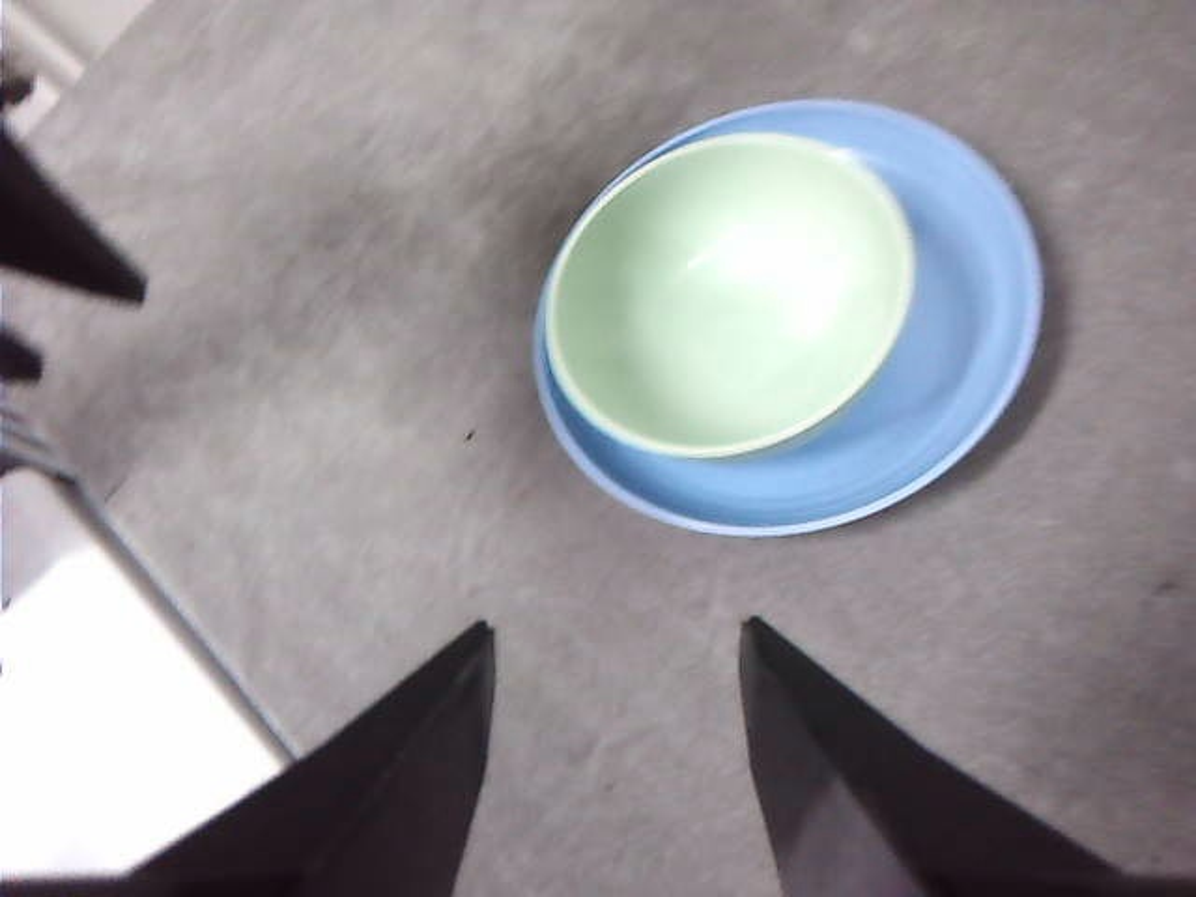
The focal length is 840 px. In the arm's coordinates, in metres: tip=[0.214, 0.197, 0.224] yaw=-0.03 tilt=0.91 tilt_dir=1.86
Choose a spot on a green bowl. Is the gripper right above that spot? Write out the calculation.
Green bowl: at (729, 290)
Spot straight below the gripper: (827, 784)
Offset right in the picture ≈ -0.016 m
Offset up in the picture ≈ 0.201 m
Picture right, in the arm's axes = (cos(yaw), sin(yaw)) = (cos(-0.03), sin(-0.03)) = (1.000, -0.030)
Picture up, in the arm's axes = (-sin(yaw), cos(yaw)) = (0.030, 1.000)
Move = offset right × picture right + offset up × picture up = -0.016 × (1.000, -0.030) + 0.201 × (0.030, 1.000) = (-0.010, 0.201) m
Goal = tip + move = (0.214, 0.197) + (-0.010, 0.201) = (0.204, 0.398) m
Distance to move = √((-0.010)² + 0.201²) = 0.201 m
Lined up (within 0.02 m)? 0.201 ≥ 0.02, so no
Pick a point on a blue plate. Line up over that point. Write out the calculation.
Blue plate: at (953, 372)
Spot straight below the gripper: (827, 784)
Offset right in the picture ≈ 0.066 m
Offset up in the picture ≈ 0.144 m
Picture right, in the arm's axes = (cos(yaw), sin(yaw)) = (cos(-0.03), sin(-0.03)) = (1.000, -0.030)
Picture up, in the arm's axes = (-sin(yaw), cos(yaw)) = (0.030, 1.000)
Move = offset right × picture right + offset up × picture up = 0.066 × (1.000, -0.030) + 0.144 × (0.030, 1.000) = (0.070, 0.142) m
Goal = tip + move = (0.214, 0.197) + (0.070, 0.142) = (0.284, 0.339) m
Distance to move = √(0.070² + 0.142²) = 0.158 m
Lined up already (within 0.02 m)? 0.158 ≥ 0.02, so no
